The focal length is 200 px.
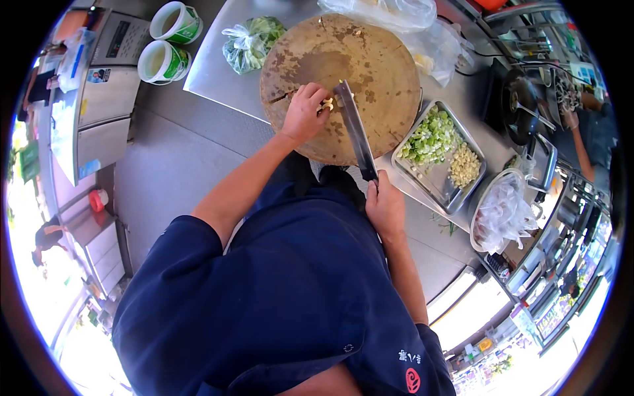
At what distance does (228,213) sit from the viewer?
32.9 cm

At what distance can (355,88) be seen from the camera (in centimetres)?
45.6

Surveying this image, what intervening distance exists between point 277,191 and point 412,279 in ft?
1.197

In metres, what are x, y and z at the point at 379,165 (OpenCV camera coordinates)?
(0.203, -0.086, 0.625)

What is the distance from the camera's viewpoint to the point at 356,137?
419 mm

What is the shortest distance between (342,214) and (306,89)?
27.9 cm

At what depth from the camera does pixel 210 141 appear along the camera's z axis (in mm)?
1345

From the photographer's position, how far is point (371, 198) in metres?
0.404

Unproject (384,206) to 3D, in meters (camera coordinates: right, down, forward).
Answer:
(0.131, 0.027, 0.375)

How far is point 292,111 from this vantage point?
42.4 cm

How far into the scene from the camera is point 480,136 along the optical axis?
56.5cm

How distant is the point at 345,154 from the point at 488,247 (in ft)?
2.159

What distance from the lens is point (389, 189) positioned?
38.0 centimetres

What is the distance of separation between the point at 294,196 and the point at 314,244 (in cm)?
18.7

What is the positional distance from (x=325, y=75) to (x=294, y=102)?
0.374 feet

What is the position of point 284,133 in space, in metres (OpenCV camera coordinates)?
(-0.067, -0.129, 0.429)

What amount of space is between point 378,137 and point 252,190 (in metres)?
0.339

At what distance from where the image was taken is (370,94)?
1.503 feet
